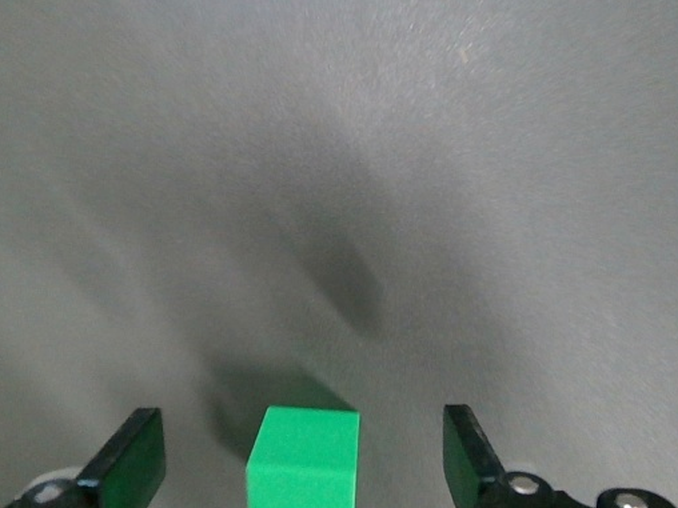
The straight-line distance between the surface at (310, 260) and the surface at (586, 490) is 133 millimeters.
The depth of the surface at (75, 135) is 168 millimeters.
The depth at the surface at (553, 426) is 184 millimeters.
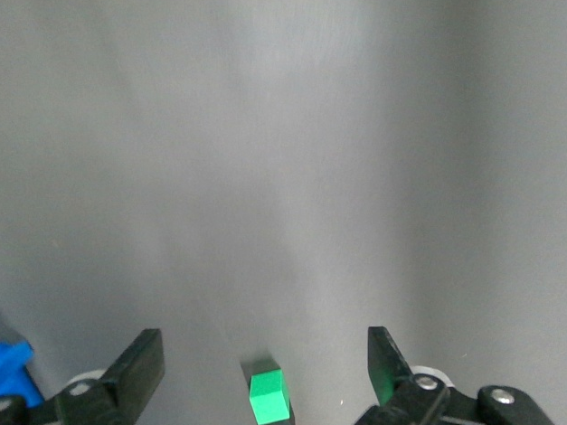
The straight-line distance between the surface at (118, 137) and the surface at (362, 143) is 230 millimeters.
The depth of the surface at (136, 175) is 339 millimeters.
The depth at the surface at (362, 143) is 335 millimeters.
